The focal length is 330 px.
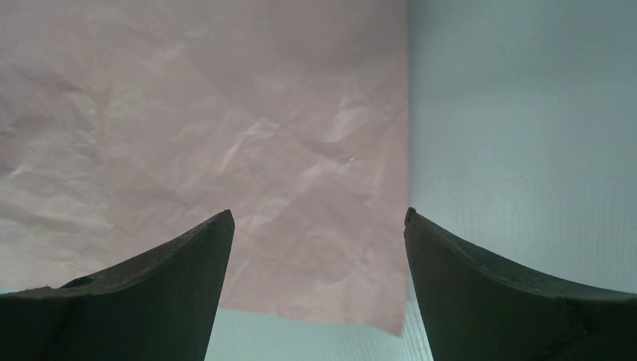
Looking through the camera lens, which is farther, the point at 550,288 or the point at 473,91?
the point at 473,91

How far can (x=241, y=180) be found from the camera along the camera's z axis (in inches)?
10.22

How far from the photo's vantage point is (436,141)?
0.21 m

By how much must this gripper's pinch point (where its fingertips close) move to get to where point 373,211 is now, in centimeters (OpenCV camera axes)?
(4.0, 0.6, 8.8)

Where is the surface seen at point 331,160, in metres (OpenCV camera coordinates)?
(0.007, -0.014, 0.234)

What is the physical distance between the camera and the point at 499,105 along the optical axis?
19.4 cm

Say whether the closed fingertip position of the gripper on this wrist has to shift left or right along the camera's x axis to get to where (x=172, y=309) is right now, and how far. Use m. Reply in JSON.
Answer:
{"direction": "left", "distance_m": 0.039}

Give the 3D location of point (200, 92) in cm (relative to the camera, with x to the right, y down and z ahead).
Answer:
(-9.1, -6.6, 24.5)

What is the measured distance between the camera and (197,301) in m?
0.10

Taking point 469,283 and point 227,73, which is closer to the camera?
point 469,283

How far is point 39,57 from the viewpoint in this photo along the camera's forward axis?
273 millimetres

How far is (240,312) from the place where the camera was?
1.009 ft

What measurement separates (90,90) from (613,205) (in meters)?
0.39

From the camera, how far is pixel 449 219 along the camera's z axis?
0.22m

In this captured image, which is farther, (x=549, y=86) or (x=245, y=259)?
(x=245, y=259)

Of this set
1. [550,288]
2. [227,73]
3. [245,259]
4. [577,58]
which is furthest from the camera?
[245,259]

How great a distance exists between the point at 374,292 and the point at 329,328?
0.06 m

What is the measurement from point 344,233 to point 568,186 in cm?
14.9

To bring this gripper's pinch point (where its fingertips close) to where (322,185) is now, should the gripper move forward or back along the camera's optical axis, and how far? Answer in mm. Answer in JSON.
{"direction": "forward", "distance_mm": 92}

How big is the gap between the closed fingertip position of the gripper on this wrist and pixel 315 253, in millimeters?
120

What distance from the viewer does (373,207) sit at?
0.24 metres

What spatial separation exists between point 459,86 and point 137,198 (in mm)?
283

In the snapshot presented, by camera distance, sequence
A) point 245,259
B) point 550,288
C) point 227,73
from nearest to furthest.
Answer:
1. point 550,288
2. point 227,73
3. point 245,259

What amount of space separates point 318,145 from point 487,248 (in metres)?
0.14

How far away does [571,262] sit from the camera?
0.21 m

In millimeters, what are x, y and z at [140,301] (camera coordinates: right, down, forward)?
(-40, 27, 71)

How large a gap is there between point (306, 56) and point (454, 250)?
165mm
